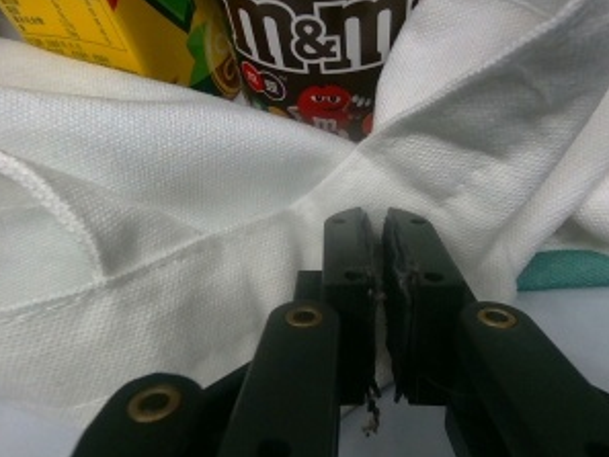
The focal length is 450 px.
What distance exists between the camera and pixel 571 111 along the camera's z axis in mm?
82

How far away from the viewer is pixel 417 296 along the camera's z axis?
70mm

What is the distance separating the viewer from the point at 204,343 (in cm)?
10.2

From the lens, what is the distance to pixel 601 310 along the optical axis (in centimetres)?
11.3

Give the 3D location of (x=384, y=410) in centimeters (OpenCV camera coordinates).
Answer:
(1.9, 4.3, 10.3)

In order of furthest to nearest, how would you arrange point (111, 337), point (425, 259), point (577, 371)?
point (111, 337) → point (425, 259) → point (577, 371)

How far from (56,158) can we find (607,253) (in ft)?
0.439

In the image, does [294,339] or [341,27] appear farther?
[341,27]

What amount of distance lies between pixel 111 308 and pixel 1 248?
35 millimetres

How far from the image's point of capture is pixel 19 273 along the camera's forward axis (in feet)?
0.358

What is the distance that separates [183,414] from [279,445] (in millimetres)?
14

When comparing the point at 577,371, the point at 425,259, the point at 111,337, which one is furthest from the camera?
the point at 111,337

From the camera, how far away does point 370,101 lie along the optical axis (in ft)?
0.396

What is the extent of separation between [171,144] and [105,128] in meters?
0.014

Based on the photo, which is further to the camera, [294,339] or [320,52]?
[320,52]

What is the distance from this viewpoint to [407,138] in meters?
0.095

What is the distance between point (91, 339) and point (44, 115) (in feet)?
0.157

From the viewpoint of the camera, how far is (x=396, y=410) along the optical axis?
0.334ft

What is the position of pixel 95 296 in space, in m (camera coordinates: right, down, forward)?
(-0.044, 0.014, 0.096)

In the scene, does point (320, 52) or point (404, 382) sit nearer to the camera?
point (404, 382)

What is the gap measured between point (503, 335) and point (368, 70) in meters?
0.077

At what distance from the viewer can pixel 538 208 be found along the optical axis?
99 mm

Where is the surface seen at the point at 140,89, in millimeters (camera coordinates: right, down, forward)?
(-39, -33, 109)
